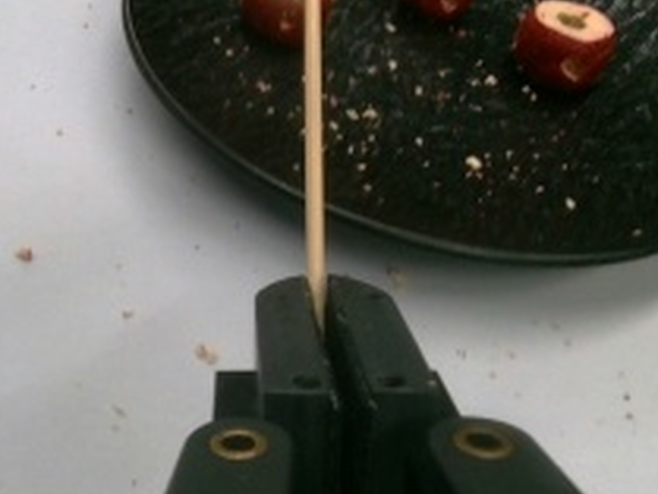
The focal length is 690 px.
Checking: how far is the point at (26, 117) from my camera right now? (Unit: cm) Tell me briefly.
The point at (26, 117) appears at a camera distance of 20.0 centimeters.
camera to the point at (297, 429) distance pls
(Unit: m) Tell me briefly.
Relative to the camera, the point at (297, 429) sits at a depth of 0.077 meters.
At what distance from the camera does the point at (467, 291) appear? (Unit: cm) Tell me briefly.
The distance from the camera to the point at (467, 291) is 19.0 centimeters.
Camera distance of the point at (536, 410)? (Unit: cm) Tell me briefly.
The distance from the camera to the point at (536, 410) is 16.9 centimeters.
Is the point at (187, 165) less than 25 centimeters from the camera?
Yes
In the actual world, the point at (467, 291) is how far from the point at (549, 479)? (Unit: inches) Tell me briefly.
A string stretched from the point at (467, 291) to the point at (549, 479) would measure 5.0 inches.
